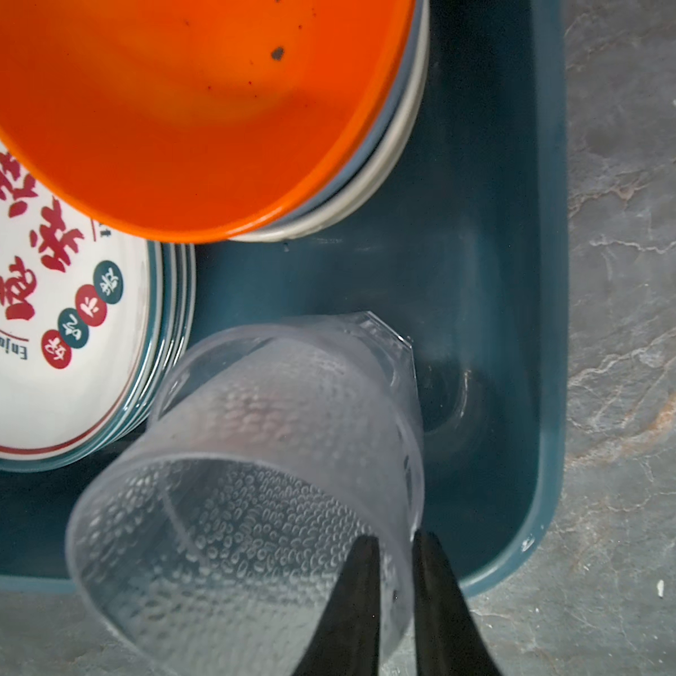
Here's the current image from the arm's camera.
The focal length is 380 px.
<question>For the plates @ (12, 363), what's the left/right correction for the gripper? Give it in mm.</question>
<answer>194 millimetres left</answer>
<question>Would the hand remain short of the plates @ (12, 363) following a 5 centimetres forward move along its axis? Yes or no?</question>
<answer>Yes</answer>
